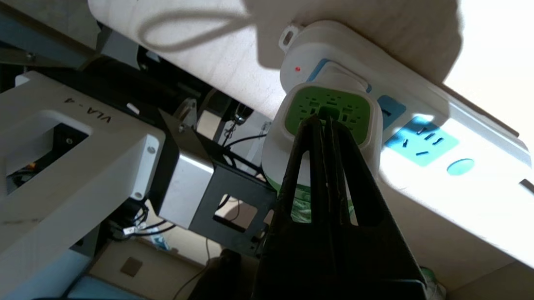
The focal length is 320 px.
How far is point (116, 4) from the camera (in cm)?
26.6
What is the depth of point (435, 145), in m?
0.27
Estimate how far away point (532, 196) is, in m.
0.28
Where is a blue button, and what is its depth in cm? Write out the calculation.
Position in the image: (459, 168)
Edges: (448, 172), (474, 161)
Apparent size = √((474 - 448)² + (172 - 161)²) = 28 px
Actual size ≈ 2.4 cm
Distance from the camera = focal length · actual size / apparent size = 320 · 2.4 / 28 = 27.4 cm
